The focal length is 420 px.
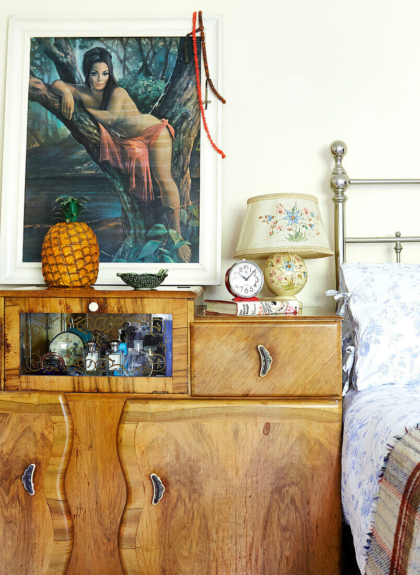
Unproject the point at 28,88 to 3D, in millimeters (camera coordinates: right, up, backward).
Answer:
(-712, 779, -1661)

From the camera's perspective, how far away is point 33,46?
1667 mm

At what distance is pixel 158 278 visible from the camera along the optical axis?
1298 millimetres

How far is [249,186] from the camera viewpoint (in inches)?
66.1

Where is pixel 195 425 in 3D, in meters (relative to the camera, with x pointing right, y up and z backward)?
(-0.04, -0.39, -1.20)

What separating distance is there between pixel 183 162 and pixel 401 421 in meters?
1.16

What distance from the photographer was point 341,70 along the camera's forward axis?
167 centimetres

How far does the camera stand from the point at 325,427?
118cm

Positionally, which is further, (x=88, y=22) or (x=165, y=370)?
(x=88, y=22)

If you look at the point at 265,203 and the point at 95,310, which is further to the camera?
the point at 265,203

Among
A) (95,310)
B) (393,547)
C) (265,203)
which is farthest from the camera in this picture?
(265,203)

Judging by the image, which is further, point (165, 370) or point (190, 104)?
point (190, 104)

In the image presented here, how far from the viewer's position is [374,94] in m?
1.67

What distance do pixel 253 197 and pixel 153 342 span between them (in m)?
0.62

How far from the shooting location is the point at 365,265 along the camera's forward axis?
1425 mm

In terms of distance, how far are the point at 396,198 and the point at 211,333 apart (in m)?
1.00

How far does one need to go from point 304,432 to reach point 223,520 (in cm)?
33

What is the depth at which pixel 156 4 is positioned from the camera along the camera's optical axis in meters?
1.68

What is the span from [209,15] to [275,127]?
19.3 inches

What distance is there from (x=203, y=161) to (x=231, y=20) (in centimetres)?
58

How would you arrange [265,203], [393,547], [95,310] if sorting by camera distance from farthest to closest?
1. [265,203]
2. [95,310]
3. [393,547]

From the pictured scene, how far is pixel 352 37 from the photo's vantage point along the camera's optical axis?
5.48 ft

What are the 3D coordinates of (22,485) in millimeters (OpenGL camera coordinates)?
(-534, -564, -1208)
